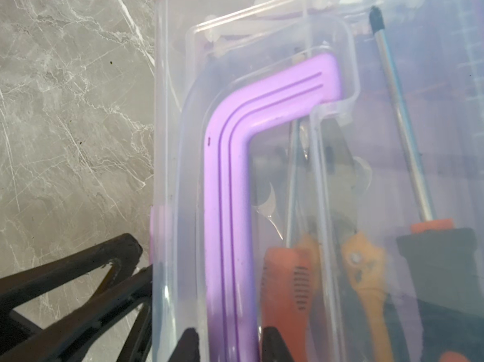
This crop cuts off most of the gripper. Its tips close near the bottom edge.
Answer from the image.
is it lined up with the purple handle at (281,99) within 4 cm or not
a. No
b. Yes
a

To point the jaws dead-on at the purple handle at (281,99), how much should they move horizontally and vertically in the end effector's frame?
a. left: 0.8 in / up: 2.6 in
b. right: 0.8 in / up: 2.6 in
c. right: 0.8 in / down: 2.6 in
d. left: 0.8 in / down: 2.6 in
b

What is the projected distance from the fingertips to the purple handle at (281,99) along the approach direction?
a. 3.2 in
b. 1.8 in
b

